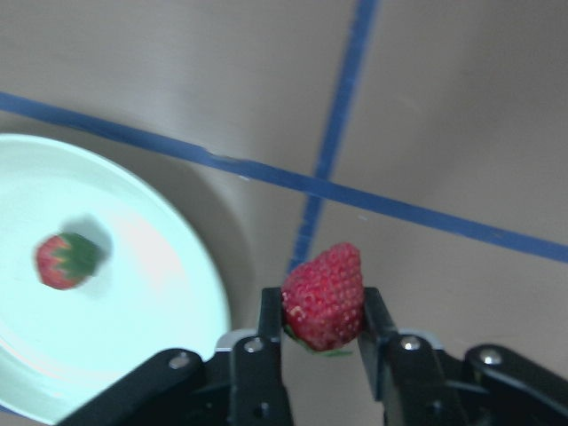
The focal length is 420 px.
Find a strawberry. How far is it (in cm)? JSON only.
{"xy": [325, 295], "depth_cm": 13.3}
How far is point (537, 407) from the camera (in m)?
0.088
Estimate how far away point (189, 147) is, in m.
0.223
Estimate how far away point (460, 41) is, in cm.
19.5
